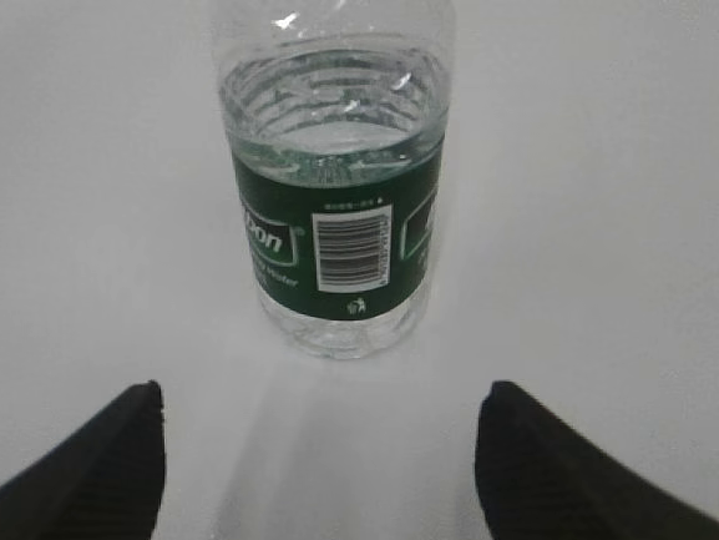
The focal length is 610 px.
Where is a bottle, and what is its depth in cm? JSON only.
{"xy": [335, 86], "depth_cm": 14.3}
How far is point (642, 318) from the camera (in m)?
0.22
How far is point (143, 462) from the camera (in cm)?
10.5
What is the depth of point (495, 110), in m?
0.31
